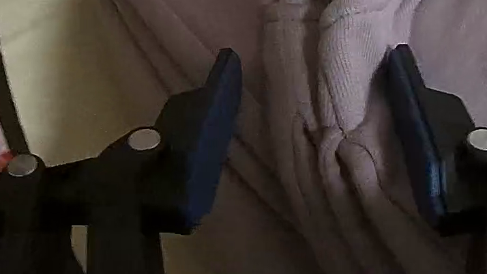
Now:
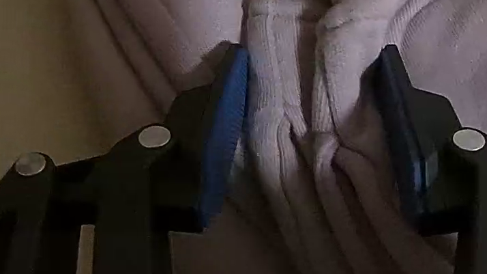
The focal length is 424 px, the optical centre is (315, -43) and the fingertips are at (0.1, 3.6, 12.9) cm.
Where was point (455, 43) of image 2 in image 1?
[461, 25]
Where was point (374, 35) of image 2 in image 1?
[368, 28]
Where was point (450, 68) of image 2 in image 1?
[457, 52]
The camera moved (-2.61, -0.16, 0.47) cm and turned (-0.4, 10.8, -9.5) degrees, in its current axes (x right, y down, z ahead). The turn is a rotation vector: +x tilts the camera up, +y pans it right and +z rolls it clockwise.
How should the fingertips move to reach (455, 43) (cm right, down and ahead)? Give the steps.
In image 1: (461, 25)
Lens distortion: small
With the camera's turn undone = (461, 25) rotated by (0.4, -10.8, 9.5) degrees = (364, 35)
Parallax in x = 364 - 455 = -91 px
Pixels from centre = 364 - 315 = 49 px
Depth = (focal length * move right - pixels from centre * move ahead) / parallax = (424 * (-2.61) - 49 * 0.47) / (-91) = (-1106.64 - 23.03) / (-91) = -1129.67 / (-91) = 12.4 cm
Right of the camera: about 4.3 cm
Down from the camera: about 2.6 cm
Offset = (right, down, depth) - fingertips = (4.3, 2.6, 12.4) - (0.1, 3.6, 12.9) = (4.2, -1.0, -0.5) cm
Between the fingers? maybe
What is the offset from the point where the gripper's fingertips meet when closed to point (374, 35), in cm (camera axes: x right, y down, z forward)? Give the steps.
In image 1: (368, 28)
Lens distortion: small
With the camera's turn undone = (368, 28) rotated by (0.4, -10.8, 9.5) degrees = (276, 26)
Parallax in x = 276 - 374 = -98 px
Pixels from centre = 276 - 315 = -39 px
Depth = (focal length * move right - pixels from centre * move ahead) / parallax = (424 * (-2.61) - (-39) * 0.47) / (-98) = (-1106.64 - (-18.33)) / (-98) = -1088.31 / (-98) = 11.1 cm
Right of the camera = (x - centre x) * depth / focal length = (374 - 315) * 11.1 / 424 = 1.5 cm
Down from the camera = (y - centre y) * depth / focal length = (35 - (-43)) * 11.1 / 424 = 2.0 cm
Offset = (right, down, depth) - fingertips = (1.5, 2.0, 11.1) - (0.1, 3.6, 12.9) = (1.4, -1.6, -1.8) cm
Between the fingers? no
